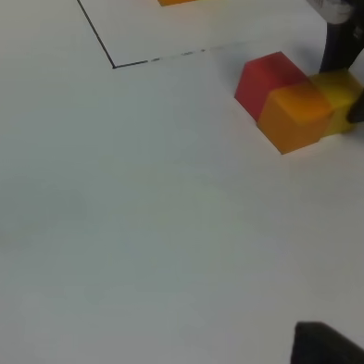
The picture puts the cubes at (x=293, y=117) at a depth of 446 millimetres.
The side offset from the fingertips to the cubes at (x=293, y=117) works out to 148 millimetres to the right.
